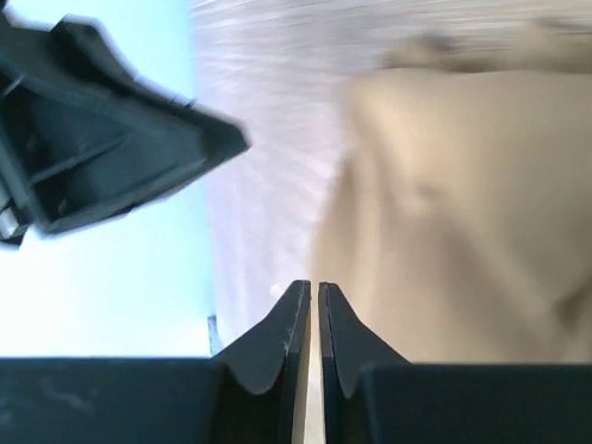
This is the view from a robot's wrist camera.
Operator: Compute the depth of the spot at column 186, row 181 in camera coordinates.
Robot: The spot at column 186, row 181 is at a depth of 7.7 in.
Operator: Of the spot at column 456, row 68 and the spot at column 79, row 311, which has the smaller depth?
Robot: The spot at column 456, row 68 and the spot at column 79, row 311 differ in depth, and the closer of them is the spot at column 456, row 68.
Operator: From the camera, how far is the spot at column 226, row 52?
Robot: The spot at column 226, row 52 lies at roughly 20.4 in from the camera.
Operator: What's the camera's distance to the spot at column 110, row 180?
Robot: From the viewpoint of this photo, the spot at column 110, row 180 is 7.9 in away.
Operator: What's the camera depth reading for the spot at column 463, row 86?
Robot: The spot at column 463, row 86 is at a depth of 6.4 in.
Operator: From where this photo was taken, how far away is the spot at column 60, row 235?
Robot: The camera is separated from the spot at column 60, row 235 by 8.2 in.
